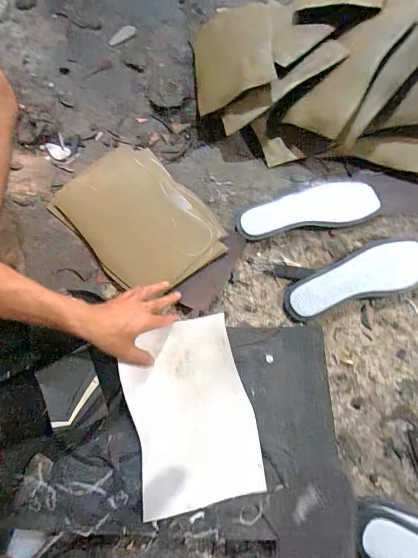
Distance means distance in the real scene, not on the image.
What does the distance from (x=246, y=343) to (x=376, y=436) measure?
9.24 inches

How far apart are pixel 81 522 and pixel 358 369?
1.528ft

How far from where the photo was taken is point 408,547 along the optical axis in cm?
42.8

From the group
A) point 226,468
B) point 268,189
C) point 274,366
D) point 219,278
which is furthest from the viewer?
point 268,189

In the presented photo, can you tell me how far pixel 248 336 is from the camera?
0.557 m

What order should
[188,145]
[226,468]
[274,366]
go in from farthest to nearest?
[188,145]
[274,366]
[226,468]

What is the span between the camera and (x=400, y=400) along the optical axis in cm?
51.8

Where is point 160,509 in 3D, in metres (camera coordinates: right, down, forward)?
(-0.068, 0.321, 0.460)

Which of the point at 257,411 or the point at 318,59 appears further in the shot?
the point at 318,59

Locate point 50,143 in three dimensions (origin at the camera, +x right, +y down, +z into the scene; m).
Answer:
(-0.343, -0.291, 0.742)

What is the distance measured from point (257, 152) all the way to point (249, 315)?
0.353 metres

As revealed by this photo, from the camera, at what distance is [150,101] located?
786 millimetres

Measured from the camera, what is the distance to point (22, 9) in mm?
883

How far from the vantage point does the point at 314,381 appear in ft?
1.697

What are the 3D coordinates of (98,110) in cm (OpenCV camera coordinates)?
(-25.3, -38.4, 79.2)

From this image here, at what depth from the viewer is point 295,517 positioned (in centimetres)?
44.9

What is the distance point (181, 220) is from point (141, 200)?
0.285 ft

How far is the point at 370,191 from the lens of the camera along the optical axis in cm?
60.2

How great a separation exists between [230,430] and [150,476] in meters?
0.132

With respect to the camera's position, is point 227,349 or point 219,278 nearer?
point 227,349

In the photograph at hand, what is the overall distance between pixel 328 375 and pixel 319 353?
4.1cm

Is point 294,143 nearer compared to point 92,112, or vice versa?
point 294,143

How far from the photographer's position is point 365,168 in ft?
2.240
